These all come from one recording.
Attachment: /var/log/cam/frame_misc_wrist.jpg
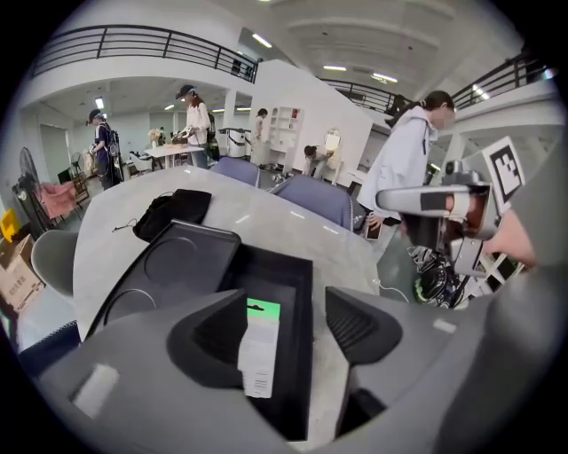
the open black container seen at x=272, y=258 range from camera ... 22.0cm
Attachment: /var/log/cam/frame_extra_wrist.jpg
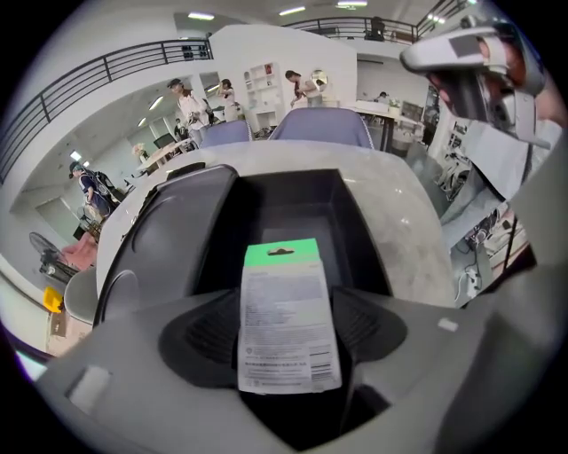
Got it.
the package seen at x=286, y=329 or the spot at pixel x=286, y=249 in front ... the package seen at x=286, y=329
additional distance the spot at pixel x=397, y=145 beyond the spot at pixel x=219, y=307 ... 164.1cm
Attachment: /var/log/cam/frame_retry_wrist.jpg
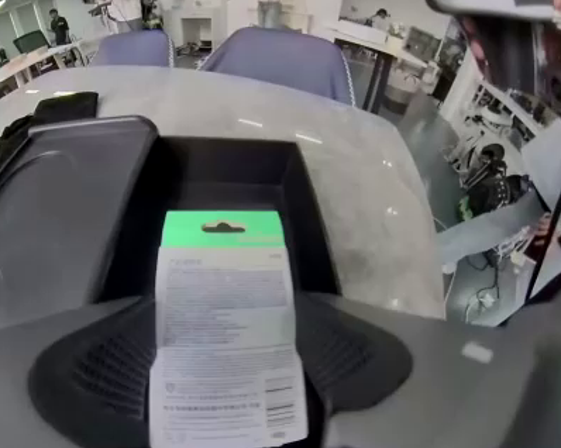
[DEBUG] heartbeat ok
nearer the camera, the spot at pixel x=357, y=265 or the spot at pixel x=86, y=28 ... the spot at pixel x=357, y=265
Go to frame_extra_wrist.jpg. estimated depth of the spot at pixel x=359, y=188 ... 19.9cm
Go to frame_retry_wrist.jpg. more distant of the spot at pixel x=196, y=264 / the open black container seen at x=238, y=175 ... the open black container seen at x=238, y=175
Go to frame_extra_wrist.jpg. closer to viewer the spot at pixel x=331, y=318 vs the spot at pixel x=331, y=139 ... the spot at pixel x=331, y=318
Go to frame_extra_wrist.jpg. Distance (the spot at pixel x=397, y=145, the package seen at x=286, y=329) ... 288.8cm
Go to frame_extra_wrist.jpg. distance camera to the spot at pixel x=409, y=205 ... 16.5cm
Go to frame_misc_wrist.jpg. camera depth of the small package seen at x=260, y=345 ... 12.8cm
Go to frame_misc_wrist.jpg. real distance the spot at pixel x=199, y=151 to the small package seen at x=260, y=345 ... 193.4cm
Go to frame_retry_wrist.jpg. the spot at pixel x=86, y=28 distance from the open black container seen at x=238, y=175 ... 407.2cm
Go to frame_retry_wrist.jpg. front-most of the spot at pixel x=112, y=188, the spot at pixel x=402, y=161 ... the spot at pixel x=112, y=188
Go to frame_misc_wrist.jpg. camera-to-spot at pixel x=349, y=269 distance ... 29.2cm
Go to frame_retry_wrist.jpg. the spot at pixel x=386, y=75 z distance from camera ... 123.8cm
